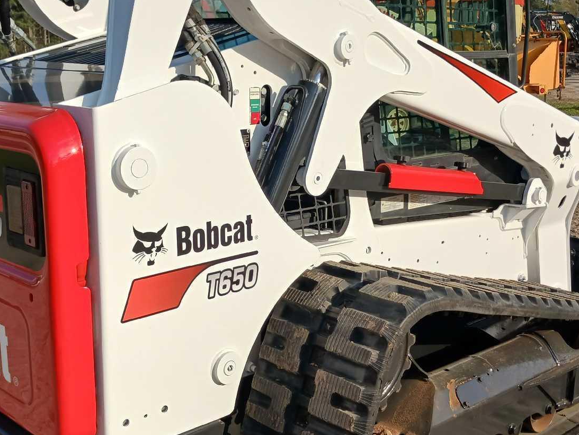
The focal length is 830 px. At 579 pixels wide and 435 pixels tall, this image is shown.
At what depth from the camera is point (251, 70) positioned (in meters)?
2.97

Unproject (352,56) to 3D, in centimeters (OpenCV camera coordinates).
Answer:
(22, -58, 301)

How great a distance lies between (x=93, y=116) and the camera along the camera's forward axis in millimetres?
2237

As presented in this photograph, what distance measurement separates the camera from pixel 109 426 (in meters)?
2.41

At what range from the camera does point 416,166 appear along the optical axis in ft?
11.3

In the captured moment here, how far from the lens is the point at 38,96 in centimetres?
296

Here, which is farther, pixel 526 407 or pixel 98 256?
pixel 526 407

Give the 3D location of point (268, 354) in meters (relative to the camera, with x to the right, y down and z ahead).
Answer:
(-0.07, 0.45, 2.72)

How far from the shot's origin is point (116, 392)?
2402mm

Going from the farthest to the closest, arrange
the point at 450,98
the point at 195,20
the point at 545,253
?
the point at 545,253 > the point at 450,98 > the point at 195,20

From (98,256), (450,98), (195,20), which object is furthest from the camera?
(450,98)

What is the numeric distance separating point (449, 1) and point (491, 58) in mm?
391

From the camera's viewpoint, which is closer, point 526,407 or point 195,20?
point 195,20

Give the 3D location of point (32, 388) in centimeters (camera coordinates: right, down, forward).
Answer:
(-77, 51, 248)

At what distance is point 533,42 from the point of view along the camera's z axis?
17.1 metres

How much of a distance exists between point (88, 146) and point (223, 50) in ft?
2.84

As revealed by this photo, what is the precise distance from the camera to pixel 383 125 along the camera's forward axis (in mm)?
3524

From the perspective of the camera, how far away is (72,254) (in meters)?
2.28

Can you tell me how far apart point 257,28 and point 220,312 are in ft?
3.21

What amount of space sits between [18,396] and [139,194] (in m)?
0.79

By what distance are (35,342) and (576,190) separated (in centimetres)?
283

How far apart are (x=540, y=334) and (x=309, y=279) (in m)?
1.33

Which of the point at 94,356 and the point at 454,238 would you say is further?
the point at 454,238
